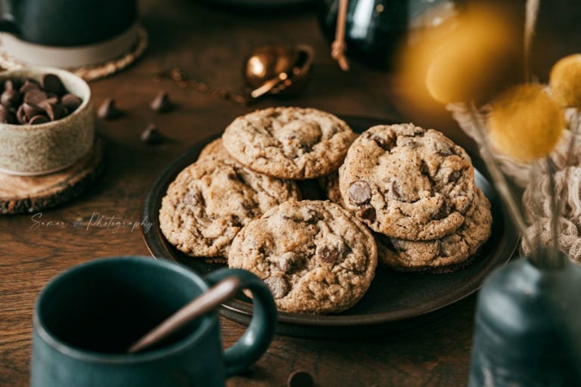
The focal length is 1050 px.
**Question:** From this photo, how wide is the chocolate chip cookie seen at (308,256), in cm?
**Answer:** 9 centimeters

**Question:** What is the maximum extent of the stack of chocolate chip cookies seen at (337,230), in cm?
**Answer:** 20 centimeters

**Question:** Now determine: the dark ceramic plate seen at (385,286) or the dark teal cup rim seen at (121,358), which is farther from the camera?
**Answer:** the dark ceramic plate

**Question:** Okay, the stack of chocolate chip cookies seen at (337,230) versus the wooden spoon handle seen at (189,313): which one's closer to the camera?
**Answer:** the wooden spoon handle

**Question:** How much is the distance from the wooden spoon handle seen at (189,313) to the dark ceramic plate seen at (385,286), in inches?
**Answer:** 7 inches

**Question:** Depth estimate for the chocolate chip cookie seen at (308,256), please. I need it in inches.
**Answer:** 25 inches

